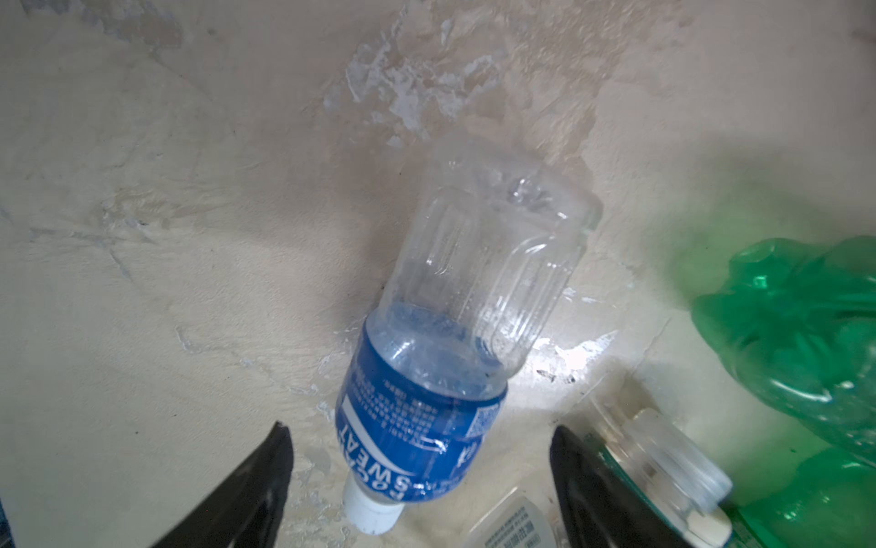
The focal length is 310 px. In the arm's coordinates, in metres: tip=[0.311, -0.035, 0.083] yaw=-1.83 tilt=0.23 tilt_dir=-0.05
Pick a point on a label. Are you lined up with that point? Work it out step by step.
Label: pixel (412, 432)
Going straight down, the gripper lands at: (420, 424)
Error right in the image ~ -0.002 m
Error up in the image ~ -0.003 m
Image right, in the arm's axes = (cos(yaw), sin(yaw)) = (cos(-1.83), sin(-1.83)) = (-0.256, -0.967)
Image up, in the arm's axes = (-sin(yaw), cos(yaw)) = (0.967, -0.256)
Move = error right * image right + error up * image up = -0.002 * (-0.256, -0.967) + (-0.003) * (0.967, -0.256) = (-0.002, 0.003) m
New position = tip + move = (0.311, -0.035) + (-0.002, 0.003) = (0.309, -0.032) m
Length of the move = sqrt((-0.002)**2 + 0.003**2) = 0.004 m
Lined up (within 0.02 m)? 0.004 < 0.02, so yes
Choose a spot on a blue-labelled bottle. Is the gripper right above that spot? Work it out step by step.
Blue-labelled bottle: pixel (503, 225)
Going straight down, the gripper lands at: (420, 424)
Error right in the image ~ 0.037 m
Error up in the image ~ 0.054 m
Image right, in the arm's axes = (cos(yaw), sin(yaw)) = (cos(-1.83), sin(-1.83)) = (-0.256, -0.967)
Image up, in the arm's axes = (-sin(yaw), cos(yaw)) = (0.967, -0.256)
Move = error right * image right + error up * image up = 0.037 * (-0.256, -0.967) + 0.054 * (0.967, -0.256) = (0.043, -0.050) m
New position = tip + move = (0.311, -0.035) + (0.043, -0.050) = (0.354, -0.085) m
Length of the move = sqrt(0.043**2 + (-0.050)**2) = 0.066 m
Lined up (within 0.02 m)? 0.066 >= 0.02, so no
